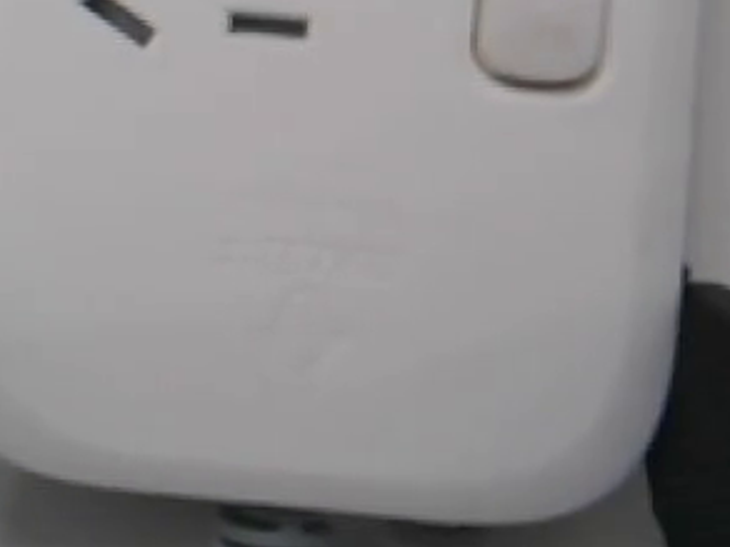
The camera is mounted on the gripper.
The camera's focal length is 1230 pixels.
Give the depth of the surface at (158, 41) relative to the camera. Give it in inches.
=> 4.2
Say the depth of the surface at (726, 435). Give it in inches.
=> 4.3
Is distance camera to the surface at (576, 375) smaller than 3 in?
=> No
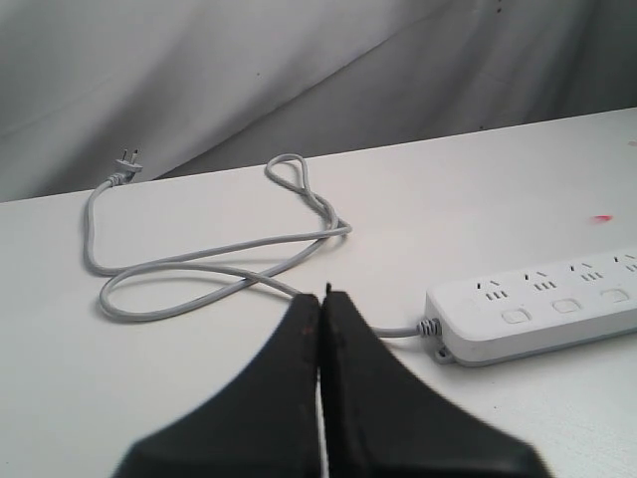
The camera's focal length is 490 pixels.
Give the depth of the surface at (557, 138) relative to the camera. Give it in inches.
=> 28.6
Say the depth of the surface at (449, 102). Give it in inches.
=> 42.1
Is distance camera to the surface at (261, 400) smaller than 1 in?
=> No
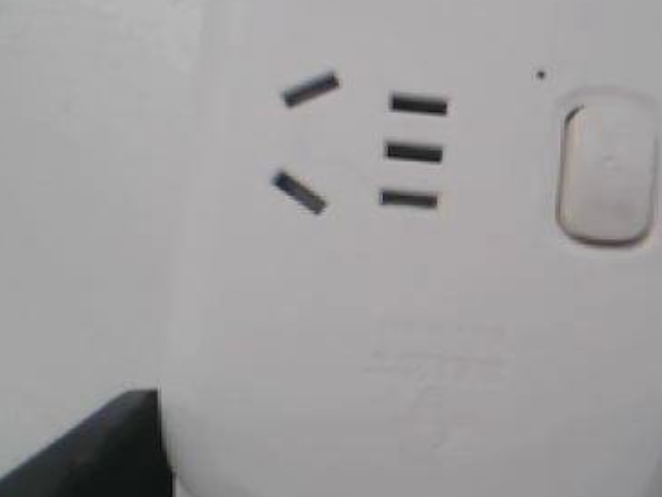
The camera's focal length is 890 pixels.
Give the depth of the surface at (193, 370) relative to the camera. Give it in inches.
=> 4.4
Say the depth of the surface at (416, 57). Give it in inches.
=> 4.5
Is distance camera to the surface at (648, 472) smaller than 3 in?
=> No
